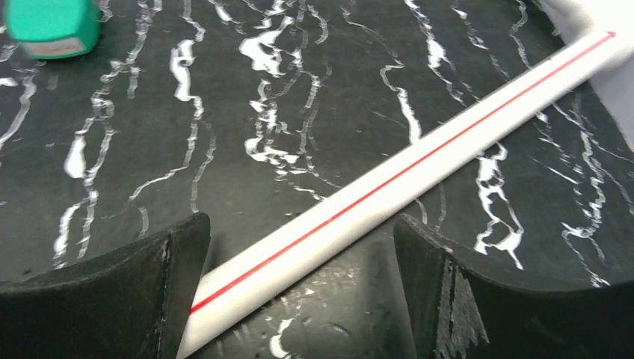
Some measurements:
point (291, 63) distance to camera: 0.219 m.
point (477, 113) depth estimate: 0.185 m.
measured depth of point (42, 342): 0.059 m.
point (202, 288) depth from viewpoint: 0.138 m.
